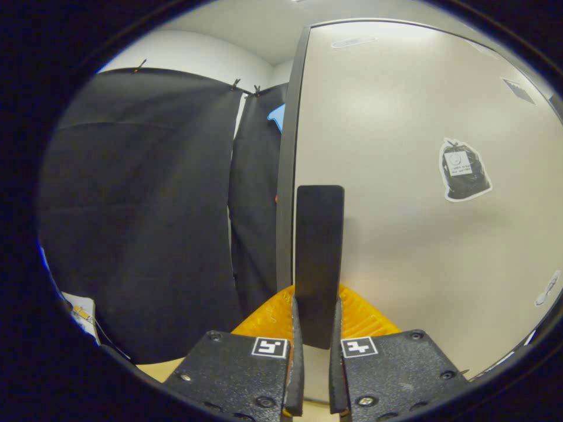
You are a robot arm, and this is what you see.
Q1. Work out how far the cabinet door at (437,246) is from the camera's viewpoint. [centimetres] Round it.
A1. 9

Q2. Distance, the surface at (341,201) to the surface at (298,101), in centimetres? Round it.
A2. 14

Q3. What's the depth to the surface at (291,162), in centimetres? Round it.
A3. 16

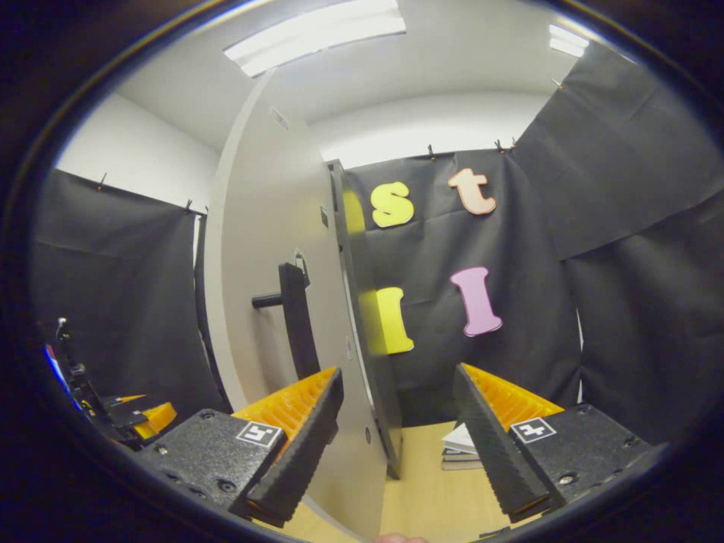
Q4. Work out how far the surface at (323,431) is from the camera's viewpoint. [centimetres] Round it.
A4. 10

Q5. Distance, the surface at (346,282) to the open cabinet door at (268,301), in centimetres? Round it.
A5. 31

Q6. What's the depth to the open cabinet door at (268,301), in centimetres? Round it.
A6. 17

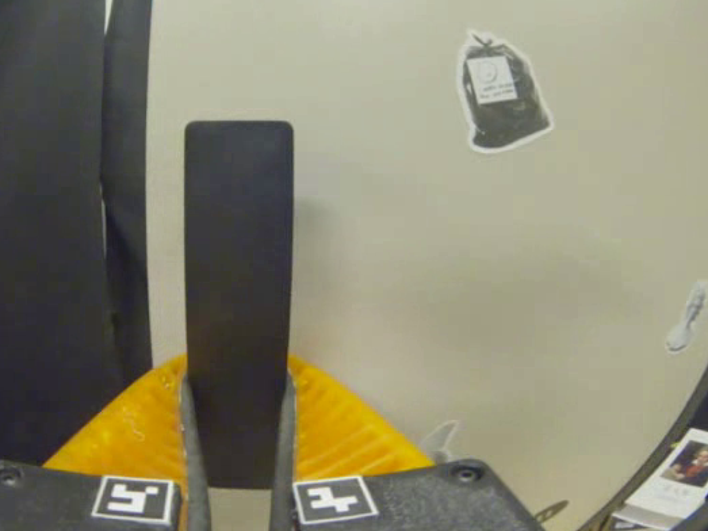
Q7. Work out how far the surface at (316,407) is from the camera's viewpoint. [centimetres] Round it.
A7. 12

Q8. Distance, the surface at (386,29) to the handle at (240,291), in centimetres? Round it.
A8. 11

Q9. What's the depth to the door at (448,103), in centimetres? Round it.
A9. 14

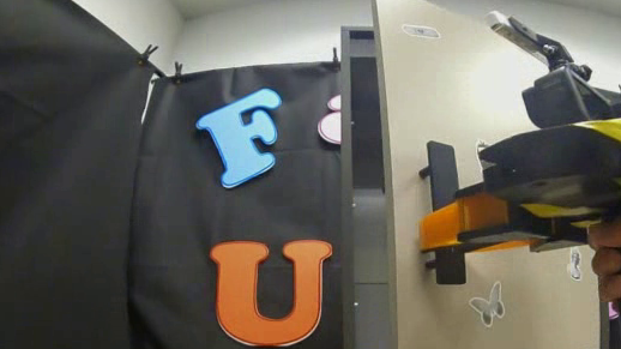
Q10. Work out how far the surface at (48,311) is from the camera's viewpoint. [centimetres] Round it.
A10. 67

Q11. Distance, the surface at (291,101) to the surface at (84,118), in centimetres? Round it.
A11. 62

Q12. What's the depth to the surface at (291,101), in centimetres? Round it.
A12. 120

